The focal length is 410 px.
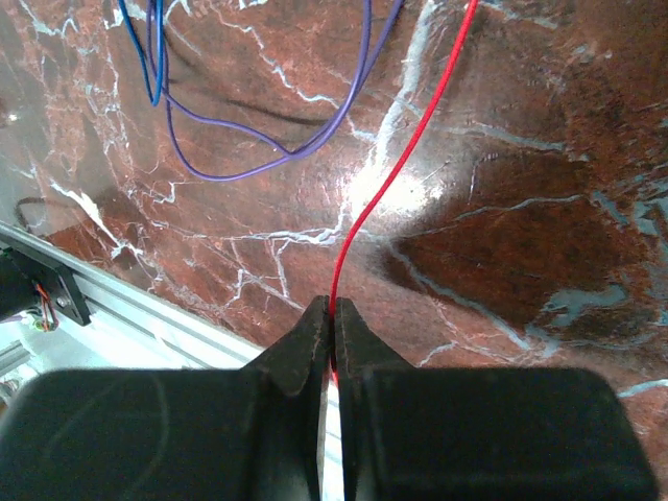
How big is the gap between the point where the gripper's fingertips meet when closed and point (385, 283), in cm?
2.8

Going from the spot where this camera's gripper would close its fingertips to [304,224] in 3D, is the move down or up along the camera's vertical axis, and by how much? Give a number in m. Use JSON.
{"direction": "up", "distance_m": 0.030}

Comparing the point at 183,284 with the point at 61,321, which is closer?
the point at 183,284

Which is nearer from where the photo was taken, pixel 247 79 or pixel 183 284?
pixel 247 79

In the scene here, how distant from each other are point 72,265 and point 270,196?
0.944ft

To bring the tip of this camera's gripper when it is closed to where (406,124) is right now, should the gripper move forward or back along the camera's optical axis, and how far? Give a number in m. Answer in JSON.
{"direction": "back", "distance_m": 0.024}

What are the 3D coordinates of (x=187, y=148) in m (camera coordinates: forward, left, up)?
(0.193, 0.071, 0.050)

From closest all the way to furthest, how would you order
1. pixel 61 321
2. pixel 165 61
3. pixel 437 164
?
1. pixel 437 164
2. pixel 165 61
3. pixel 61 321

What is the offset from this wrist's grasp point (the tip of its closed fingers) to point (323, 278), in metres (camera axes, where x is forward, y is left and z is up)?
(0.031, 0.000, 0.007)

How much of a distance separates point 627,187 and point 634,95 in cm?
2.1

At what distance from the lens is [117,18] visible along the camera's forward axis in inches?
7.04

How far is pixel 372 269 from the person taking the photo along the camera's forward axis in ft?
0.527

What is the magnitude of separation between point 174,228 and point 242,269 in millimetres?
53

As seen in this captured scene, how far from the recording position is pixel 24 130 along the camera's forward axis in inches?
11.59

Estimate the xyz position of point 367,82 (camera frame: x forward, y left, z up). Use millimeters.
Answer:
(126, -10, 53)

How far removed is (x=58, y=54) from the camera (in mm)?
221

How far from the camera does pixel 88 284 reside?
368mm

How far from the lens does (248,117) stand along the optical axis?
0.161 meters

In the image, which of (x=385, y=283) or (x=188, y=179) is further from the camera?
(x=188, y=179)

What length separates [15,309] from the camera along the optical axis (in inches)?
16.04

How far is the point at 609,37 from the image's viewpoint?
0.088 meters

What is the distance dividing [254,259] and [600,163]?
150 mm

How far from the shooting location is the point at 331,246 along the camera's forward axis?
16.8 centimetres

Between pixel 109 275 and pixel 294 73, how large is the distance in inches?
10.53

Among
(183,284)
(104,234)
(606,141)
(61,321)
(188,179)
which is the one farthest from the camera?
(61,321)

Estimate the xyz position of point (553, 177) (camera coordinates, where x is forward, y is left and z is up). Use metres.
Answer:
(0.108, -0.058, 0.020)
